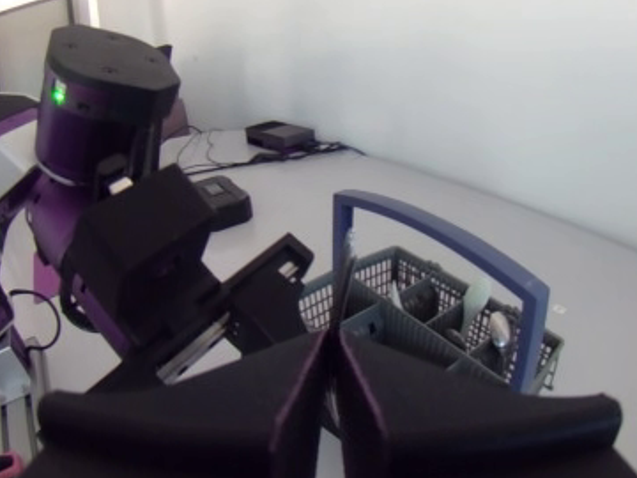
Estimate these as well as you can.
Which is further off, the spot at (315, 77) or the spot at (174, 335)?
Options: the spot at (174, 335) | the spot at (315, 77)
the spot at (315, 77)
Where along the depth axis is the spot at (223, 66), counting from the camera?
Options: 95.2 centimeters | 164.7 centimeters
164.7 centimeters
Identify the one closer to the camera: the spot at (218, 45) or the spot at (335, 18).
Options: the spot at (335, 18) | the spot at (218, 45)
the spot at (335, 18)
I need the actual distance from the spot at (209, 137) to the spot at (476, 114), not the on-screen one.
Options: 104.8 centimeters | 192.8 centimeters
104.8 centimeters
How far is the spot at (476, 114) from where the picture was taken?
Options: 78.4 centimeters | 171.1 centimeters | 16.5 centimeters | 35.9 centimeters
78.4 centimeters
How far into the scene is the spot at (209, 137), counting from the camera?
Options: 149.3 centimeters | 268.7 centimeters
149.3 centimeters
